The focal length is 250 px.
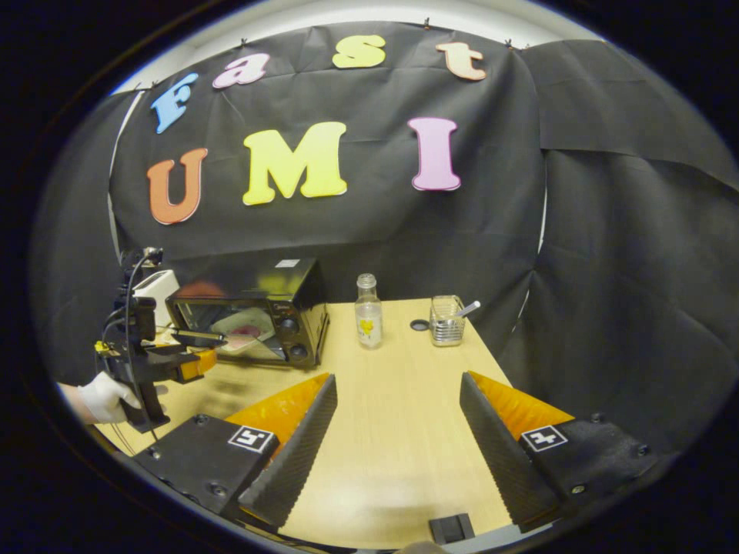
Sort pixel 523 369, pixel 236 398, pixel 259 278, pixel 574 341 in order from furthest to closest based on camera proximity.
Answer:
pixel 523 369, pixel 574 341, pixel 259 278, pixel 236 398

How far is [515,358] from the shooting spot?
38.65 inches

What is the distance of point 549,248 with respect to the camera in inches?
29.77

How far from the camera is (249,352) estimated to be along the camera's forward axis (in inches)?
19.10

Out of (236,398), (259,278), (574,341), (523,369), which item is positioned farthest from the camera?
(523,369)

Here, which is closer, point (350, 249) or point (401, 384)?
point (401, 384)

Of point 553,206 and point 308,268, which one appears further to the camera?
point 553,206

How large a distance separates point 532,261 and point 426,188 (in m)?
0.55

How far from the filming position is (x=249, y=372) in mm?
468

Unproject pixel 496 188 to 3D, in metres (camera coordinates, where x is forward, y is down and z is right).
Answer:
(0.729, -0.355, 0.432)

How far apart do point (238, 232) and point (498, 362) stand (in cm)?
132.1

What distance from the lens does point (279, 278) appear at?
0.51 metres

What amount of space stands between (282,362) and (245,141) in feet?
2.55

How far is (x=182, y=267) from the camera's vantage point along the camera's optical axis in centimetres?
76.0

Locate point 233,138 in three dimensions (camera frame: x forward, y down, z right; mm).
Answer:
(618, -535, -480)

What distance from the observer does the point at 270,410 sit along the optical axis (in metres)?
0.09

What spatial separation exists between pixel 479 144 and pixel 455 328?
0.69 m

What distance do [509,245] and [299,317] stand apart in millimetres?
775

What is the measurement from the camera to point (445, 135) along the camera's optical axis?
655 mm

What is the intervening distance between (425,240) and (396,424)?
63.3 centimetres

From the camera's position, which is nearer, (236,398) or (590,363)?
(236,398)

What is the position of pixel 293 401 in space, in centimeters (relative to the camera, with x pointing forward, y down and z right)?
(10.6, 7.1, -4.0)

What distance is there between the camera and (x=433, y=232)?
787 mm
